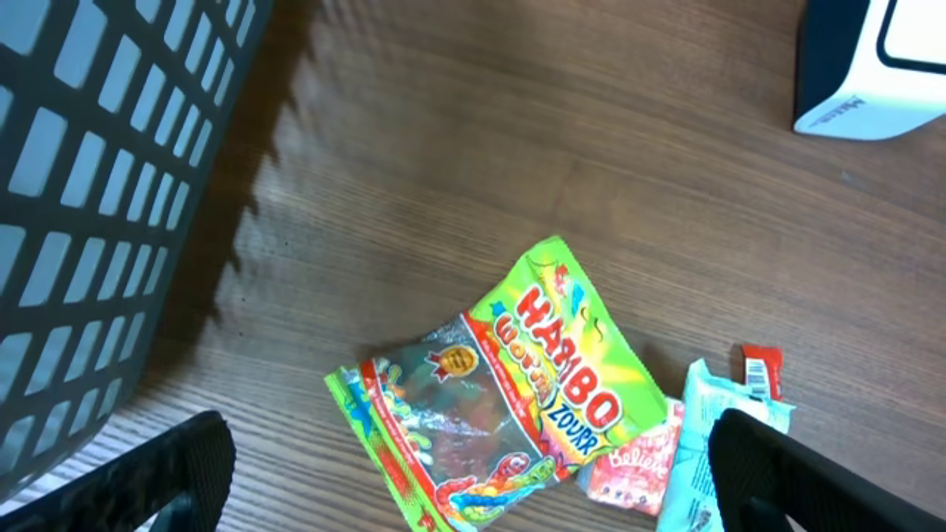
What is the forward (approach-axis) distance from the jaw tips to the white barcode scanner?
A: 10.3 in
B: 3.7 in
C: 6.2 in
A: 10.3 in
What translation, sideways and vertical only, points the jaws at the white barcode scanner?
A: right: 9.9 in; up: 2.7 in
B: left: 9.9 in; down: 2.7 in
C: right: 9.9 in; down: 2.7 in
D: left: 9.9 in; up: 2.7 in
A: right: 9.9 in; up: 2.7 in
